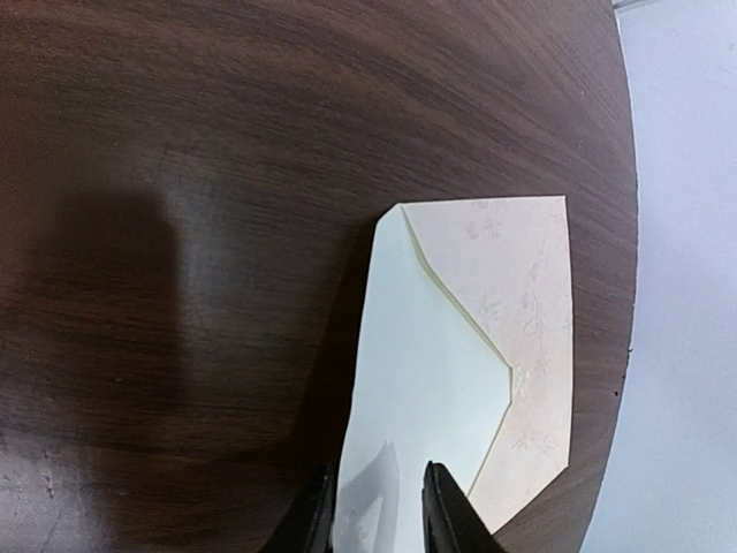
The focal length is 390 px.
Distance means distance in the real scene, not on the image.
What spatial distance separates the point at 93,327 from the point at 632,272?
12.73 inches

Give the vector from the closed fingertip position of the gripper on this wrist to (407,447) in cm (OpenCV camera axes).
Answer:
(1.0, 0.5, 3.2)

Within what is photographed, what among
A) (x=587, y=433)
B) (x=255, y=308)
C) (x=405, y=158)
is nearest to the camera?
(x=255, y=308)

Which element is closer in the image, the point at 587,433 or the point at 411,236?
the point at 411,236

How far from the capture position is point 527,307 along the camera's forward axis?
0.548 ft

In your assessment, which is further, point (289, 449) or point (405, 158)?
point (405, 158)

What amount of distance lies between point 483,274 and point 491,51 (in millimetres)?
105

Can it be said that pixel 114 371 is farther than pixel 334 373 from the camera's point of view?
No

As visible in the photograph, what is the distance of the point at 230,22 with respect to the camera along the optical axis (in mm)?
91

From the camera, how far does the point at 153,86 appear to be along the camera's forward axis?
0.265ft

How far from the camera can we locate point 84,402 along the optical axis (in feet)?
0.24

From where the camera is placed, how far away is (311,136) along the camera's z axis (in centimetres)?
10.7

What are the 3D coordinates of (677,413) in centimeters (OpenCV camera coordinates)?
(25.4, 11.6, 24.4)

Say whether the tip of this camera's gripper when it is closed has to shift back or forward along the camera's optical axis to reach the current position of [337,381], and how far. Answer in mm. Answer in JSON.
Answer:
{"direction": "forward", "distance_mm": 21}

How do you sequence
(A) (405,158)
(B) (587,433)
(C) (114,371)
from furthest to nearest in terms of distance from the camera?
(B) (587,433) → (A) (405,158) → (C) (114,371)

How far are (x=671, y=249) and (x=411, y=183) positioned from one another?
0.951 ft

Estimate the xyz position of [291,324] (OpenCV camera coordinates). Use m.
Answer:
(-0.022, 0.014, 0.105)

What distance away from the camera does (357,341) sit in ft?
0.38

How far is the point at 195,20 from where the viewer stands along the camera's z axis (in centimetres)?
8.5

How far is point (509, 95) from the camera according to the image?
0.16 meters

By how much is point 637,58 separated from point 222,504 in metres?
0.50

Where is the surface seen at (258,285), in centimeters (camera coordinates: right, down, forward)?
(-3.0, 0.3, 9.9)

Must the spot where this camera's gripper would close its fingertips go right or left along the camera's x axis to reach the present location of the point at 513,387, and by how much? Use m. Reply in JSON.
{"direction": "right", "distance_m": 0.060}

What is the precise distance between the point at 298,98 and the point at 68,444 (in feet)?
0.37

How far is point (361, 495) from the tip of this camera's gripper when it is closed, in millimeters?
27

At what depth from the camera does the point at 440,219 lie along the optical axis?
135 millimetres

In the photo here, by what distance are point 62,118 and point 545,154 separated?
196mm
